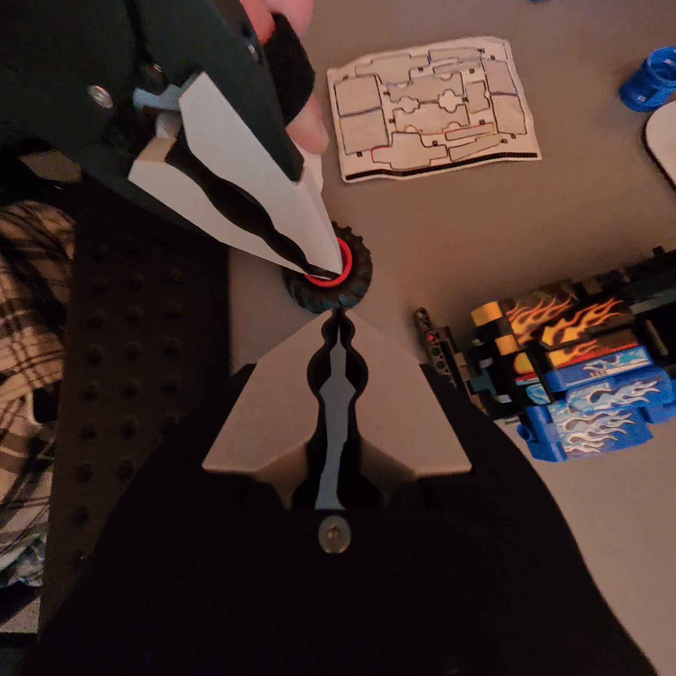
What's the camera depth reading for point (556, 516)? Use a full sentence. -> From the viewpoint of this photo, point (556, 516) is 5.6 centimetres away.
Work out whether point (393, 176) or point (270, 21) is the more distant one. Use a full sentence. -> Between point (270, 21) and point (393, 176), the one that lies farther from the camera is point (393, 176).
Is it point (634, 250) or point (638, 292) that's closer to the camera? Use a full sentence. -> For point (634, 250) versus point (638, 292), closer to the camera is point (638, 292).
